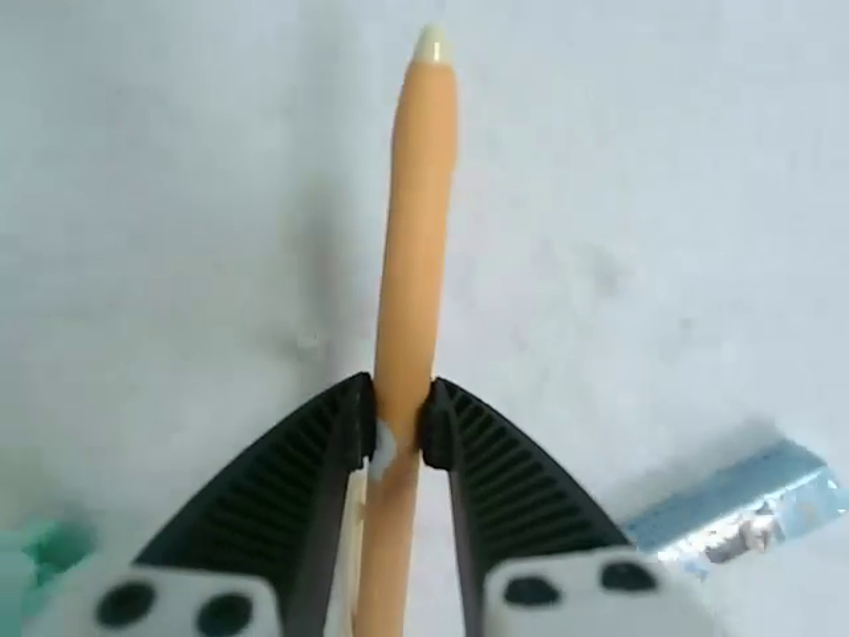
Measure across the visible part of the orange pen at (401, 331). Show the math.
Actual size ≈ 1.3 cm
Endpoints: (377, 329), (437, 334)
Apparent size = sqrt((437 - 377)^2 + (334 - 329)^2) = 60 px
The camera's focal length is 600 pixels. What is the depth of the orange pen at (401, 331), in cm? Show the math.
Depth = focal length * actual size / apparent size = 600 * 1.3 / 60 = 13.0 cm
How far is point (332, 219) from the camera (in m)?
0.146
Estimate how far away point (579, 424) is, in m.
0.154
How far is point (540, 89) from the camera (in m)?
0.138
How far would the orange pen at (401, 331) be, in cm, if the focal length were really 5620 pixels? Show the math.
Depth = focal length * actual size / apparent size = 5620 * 1.3 / 60 = 121.8 cm
